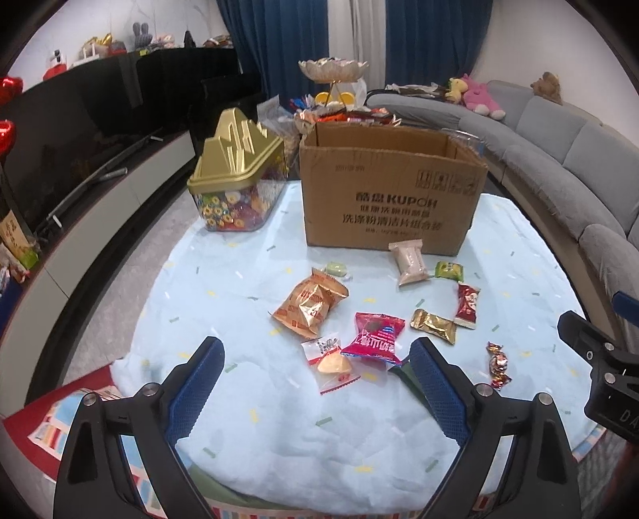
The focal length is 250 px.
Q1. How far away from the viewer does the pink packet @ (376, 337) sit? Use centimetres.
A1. about 22.3cm

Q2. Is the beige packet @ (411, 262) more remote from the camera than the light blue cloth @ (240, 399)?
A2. yep

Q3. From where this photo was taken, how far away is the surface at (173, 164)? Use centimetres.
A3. about 127.1cm

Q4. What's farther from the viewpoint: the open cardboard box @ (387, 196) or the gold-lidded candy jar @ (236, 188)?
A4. the gold-lidded candy jar

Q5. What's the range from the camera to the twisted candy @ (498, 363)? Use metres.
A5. about 0.200m

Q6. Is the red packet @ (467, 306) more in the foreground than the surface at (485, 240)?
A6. yep

